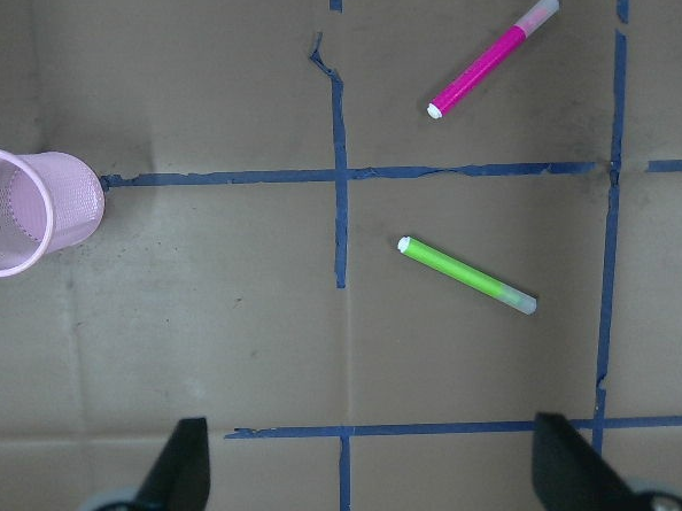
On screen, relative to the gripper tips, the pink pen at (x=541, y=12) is higher.
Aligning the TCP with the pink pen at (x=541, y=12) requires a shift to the right.
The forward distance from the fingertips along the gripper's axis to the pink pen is 28.9 cm.
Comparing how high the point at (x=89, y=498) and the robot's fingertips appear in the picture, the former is lower.
